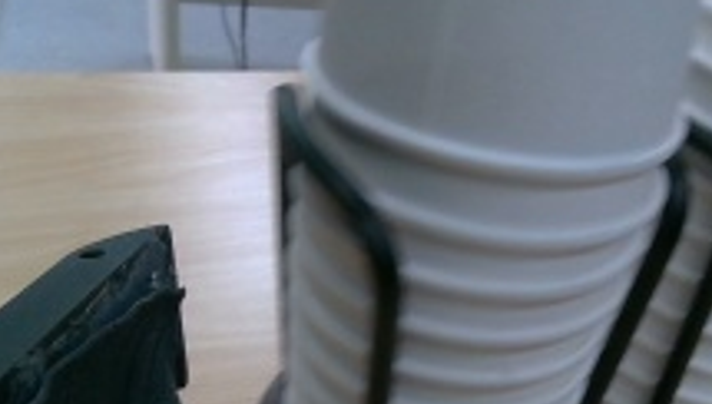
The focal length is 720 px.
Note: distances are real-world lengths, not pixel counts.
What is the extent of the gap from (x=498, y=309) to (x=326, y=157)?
47 mm

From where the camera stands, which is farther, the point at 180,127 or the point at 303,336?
the point at 180,127

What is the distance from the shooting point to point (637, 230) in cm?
15.1

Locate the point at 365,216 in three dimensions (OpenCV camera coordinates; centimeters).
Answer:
(0.2, 0.3, 13.4)

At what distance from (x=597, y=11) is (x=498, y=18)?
0.016 metres

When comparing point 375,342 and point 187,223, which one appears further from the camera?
point 187,223

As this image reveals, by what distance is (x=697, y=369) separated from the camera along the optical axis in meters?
0.208

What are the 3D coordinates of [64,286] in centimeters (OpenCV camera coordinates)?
(-3.2, 0.9, 8.2)

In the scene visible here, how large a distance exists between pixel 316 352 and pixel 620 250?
0.077 meters

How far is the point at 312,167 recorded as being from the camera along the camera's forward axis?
0.144 metres

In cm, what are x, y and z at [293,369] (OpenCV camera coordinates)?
(-1.7, 4.6, 19.6)

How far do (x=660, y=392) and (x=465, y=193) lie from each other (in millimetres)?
125

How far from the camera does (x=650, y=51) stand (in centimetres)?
12.4

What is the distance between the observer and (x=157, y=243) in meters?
0.093

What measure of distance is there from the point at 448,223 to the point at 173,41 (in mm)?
1631

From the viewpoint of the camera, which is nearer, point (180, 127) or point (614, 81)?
point (614, 81)

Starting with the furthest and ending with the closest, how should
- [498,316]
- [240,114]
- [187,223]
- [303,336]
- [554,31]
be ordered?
1. [240,114]
2. [187,223]
3. [303,336]
4. [498,316]
5. [554,31]

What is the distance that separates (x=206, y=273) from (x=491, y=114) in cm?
21.6

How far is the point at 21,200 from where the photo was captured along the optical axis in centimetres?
34.9

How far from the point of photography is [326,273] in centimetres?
16.3

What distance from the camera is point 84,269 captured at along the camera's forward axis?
0.085 m

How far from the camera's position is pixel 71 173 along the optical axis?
37.2 centimetres

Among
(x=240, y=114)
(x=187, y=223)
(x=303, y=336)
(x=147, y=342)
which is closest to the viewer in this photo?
(x=147, y=342)
